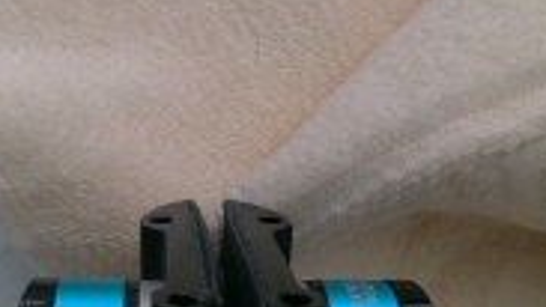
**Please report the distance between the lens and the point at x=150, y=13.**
6.6 inches

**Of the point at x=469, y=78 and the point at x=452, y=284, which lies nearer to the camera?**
the point at x=469, y=78

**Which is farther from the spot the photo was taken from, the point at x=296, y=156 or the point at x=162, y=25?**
the point at x=162, y=25

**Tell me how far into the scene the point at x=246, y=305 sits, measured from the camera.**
3.4 inches

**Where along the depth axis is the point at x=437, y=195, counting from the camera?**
4.7 inches

